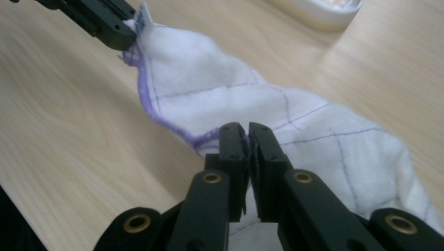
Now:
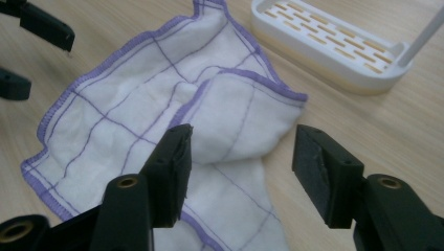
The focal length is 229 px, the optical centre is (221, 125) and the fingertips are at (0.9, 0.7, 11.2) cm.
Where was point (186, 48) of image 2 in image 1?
out of view
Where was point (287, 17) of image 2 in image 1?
out of view
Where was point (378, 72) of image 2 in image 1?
[339, 5]
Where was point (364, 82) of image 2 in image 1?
[328, 15]
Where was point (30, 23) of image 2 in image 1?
out of view
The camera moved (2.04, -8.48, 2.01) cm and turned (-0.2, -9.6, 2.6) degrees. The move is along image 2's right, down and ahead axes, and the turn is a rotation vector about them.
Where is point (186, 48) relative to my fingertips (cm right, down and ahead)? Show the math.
Same point in image 1: out of view, so can't triangulate
Depth ≈ 25.7 cm
Right of the camera = (x - centre x) × depth / focal length = (186 - 221) × 25.7 / 229 = -3.9 cm
Down from the camera = (y - centre y) × depth / focal length = (48 - 125) × 25.7 / 229 = -8.6 cm
From the fingertips = (right, down, depth) - fingertips = (-3.9, -8.6, 25.7) - (0.9, 0.7, 11.2) = (-4.8, -9.3, 14.5) cm
Is that point where the fingertips would close? no
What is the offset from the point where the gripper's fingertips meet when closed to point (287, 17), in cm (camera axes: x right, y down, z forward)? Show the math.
Same point in image 1: out of view, so can't triangulate
Depth ≈ 25.3 cm
Right of the camera ≈ 7.4 cm
Down from the camera ≈ -12.1 cm
From the fingertips = (right, down, depth) - fingertips = (7.4, -12.1, 25.3) - (0.9, 0.7, 11.2) = (6.5, -12.8, 14.1) cm
Is that point where the fingertips would close? no
